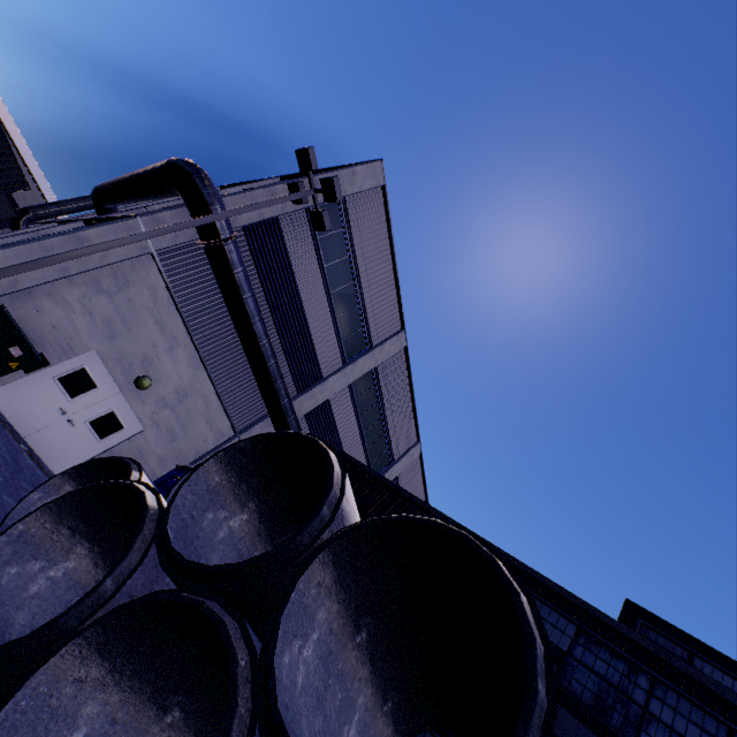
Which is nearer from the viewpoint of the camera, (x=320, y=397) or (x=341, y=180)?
(x=341, y=180)

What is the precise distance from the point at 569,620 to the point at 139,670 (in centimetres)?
926

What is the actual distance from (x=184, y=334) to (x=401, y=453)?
589 inches

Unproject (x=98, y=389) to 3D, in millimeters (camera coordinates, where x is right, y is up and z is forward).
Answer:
(-7952, -627, 10852)

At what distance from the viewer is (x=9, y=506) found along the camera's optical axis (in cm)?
660

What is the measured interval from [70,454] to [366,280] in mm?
12582

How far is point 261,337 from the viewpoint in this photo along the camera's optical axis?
12406mm

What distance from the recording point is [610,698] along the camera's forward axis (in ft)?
24.6

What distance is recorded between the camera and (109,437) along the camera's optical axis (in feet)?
37.3

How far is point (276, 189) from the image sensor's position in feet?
41.9

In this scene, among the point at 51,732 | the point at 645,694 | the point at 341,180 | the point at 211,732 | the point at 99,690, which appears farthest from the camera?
the point at 341,180

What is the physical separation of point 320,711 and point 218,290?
11.7 m

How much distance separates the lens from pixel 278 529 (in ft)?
18.5

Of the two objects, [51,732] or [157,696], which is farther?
[157,696]

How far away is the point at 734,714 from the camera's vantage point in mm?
6910

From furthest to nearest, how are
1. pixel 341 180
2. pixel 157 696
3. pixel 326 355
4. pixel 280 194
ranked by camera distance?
1. pixel 326 355
2. pixel 341 180
3. pixel 280 194
4. pixel 157 696

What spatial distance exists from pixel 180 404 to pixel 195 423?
36.4 inches

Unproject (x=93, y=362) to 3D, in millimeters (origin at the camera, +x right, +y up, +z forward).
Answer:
(-7901, 182, 10602)

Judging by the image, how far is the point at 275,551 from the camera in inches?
131

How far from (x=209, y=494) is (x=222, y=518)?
0.47 m

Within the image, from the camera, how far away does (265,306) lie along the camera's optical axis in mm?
13836

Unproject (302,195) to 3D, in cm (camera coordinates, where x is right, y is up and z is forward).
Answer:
(-207, 540, 1149)

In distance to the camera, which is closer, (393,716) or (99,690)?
(99,690)
